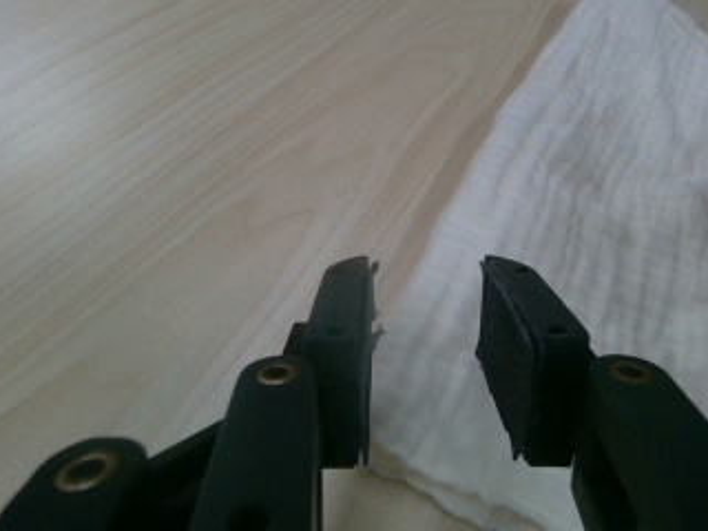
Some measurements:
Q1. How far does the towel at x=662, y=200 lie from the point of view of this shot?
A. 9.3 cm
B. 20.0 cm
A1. B

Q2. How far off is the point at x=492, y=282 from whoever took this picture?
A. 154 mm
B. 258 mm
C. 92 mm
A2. C

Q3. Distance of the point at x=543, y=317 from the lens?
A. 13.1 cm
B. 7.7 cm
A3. B

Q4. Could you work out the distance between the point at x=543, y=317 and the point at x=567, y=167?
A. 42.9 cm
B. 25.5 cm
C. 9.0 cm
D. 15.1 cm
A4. D

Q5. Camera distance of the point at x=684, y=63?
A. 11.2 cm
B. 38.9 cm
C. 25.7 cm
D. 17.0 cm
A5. C

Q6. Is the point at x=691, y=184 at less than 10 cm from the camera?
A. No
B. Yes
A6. A

